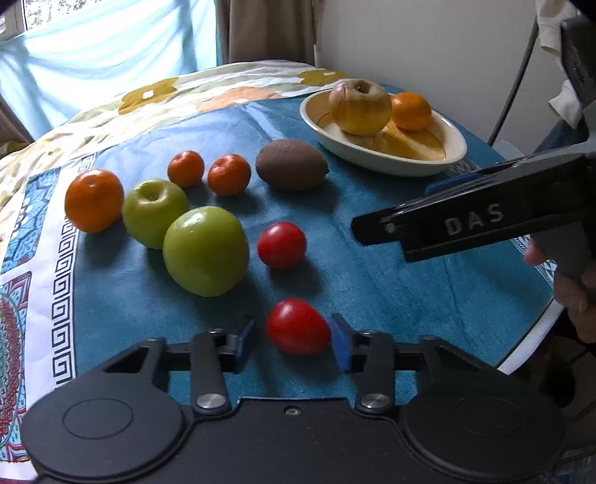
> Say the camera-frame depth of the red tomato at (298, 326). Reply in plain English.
Somewhere near 13.5cm.
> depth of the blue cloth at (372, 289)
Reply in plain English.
Close to 18.5cm.
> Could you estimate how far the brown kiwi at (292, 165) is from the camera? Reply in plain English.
I'd estimate 22.4cm.
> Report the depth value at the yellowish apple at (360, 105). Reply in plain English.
It's 25.7cm away.
